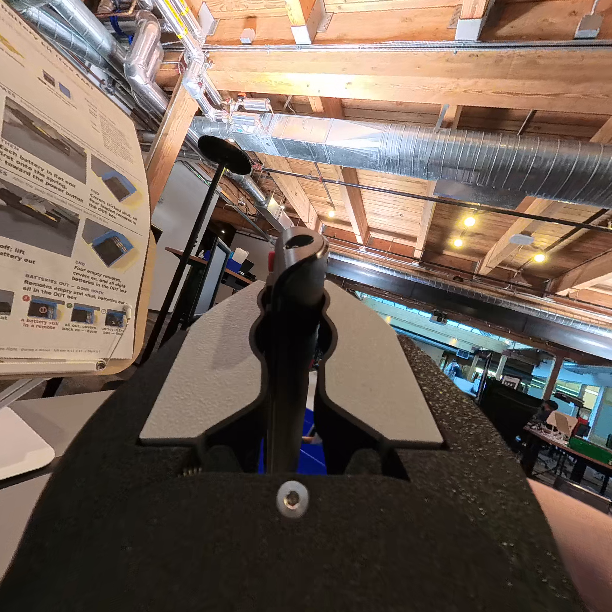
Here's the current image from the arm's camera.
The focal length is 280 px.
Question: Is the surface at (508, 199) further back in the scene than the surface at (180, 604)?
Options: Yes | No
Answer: Yes

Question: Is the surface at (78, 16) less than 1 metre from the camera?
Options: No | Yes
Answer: No

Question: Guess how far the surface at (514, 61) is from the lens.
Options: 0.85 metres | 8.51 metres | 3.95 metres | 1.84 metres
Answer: 1.84 metres

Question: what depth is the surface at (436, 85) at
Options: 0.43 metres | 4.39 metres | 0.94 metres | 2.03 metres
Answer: 2.03 metres

